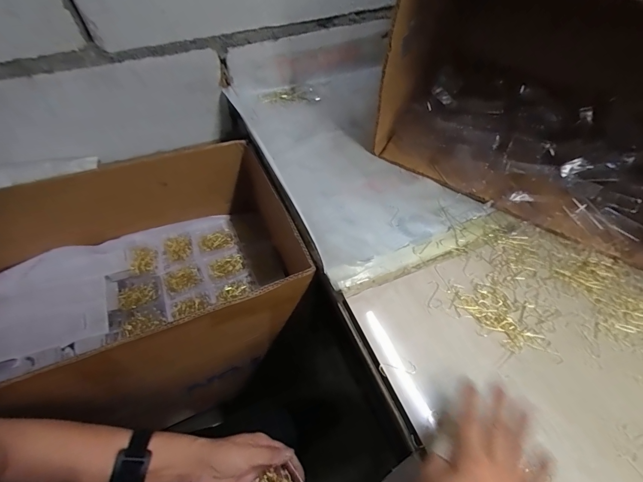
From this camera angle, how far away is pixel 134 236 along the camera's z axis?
69.2 centimetres

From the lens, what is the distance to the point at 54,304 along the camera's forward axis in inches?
23.63

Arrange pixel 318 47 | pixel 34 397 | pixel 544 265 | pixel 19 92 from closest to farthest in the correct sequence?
pixel 34 397 < pixel 544 265 < pixel 19 92 < pixel 318 47

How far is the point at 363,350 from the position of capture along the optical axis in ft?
1.343

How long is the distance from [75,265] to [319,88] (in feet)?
1.990

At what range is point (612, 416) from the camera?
36.9 cm

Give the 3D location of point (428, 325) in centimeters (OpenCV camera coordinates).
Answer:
(13.5, 10.6, 42.0)

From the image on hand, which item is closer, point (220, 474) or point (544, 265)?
point (220, 474)

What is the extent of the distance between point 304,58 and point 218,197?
0.335 metres

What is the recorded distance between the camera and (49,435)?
1.170 feet

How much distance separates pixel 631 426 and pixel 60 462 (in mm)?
610

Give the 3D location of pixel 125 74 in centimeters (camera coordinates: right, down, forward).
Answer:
(-33.5, -28.6, 57.4)

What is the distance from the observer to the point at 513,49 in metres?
0.796

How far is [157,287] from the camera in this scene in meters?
0.646

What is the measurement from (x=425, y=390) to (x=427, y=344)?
53 millimetres

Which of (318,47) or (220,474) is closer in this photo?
(220,474)

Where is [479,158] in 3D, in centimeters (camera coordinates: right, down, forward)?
(25.4, -13.2, 53.9)

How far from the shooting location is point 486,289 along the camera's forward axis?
1.485ft

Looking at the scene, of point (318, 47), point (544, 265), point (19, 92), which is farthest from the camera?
point (318, 47)

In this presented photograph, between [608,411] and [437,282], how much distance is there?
0.735ft

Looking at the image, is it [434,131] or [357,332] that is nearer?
[357,332]

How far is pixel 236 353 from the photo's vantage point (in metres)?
0.585

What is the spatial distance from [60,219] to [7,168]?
0.146 metres
